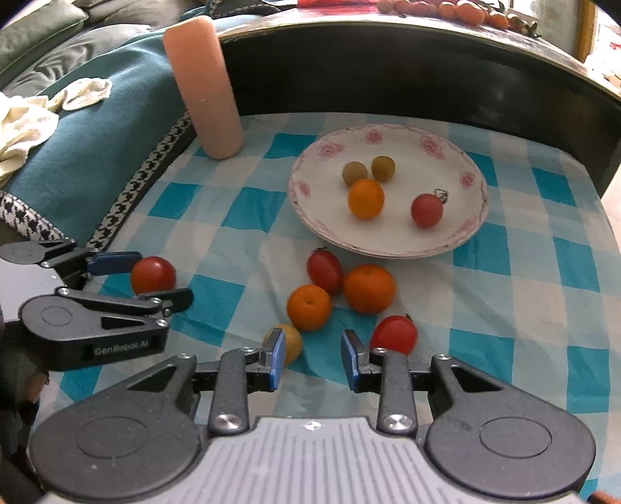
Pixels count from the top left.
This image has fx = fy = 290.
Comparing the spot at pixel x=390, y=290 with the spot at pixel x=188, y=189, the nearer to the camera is the spot at pixel x=390, y=290.
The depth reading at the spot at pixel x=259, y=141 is 36.0 centimetres.
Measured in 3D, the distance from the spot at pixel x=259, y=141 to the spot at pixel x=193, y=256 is 19.2 centimetres.
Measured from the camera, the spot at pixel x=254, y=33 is 27.2 centimetres away.
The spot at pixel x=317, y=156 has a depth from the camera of 28.2 centimetres.
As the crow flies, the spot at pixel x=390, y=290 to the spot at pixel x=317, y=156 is 16.4 centimetres.
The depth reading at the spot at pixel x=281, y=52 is 29.6 centimetres.
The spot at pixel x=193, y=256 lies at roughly 26.5 centimetres from the camera.
